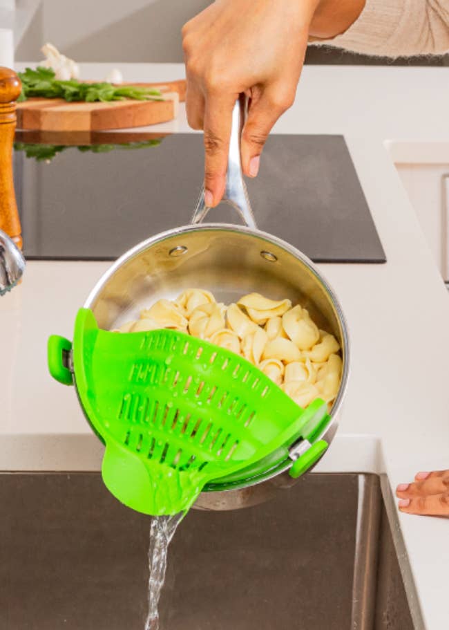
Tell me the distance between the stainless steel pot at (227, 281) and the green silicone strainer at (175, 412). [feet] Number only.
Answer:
0.8
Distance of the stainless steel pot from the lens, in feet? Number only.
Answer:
4.1
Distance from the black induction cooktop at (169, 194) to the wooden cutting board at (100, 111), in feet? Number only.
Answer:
1.0
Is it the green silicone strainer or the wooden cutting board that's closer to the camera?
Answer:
green silicone strainer
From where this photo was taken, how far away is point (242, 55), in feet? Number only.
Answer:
3.8
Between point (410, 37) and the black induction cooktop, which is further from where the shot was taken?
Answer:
black induction cooktop
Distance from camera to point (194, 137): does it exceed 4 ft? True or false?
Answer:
True.
